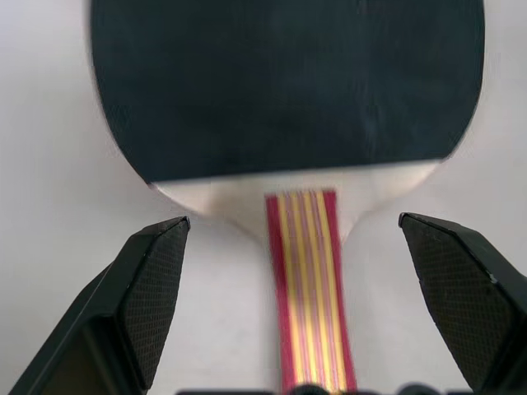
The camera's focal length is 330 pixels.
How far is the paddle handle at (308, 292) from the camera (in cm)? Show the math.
True size ≈ 2.6 cm
Edge pixels: (276, 295), (342, 289)
Size in pixels = √((342 − 276)² + (295 − 289)²) = 66 px
Depth = focal length × true size ÷ size in pixels = 330 × 2.6 ÷ 66 = 13.0 cm
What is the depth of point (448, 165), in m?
0.151
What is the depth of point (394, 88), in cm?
14.5
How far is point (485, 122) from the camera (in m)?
0.152
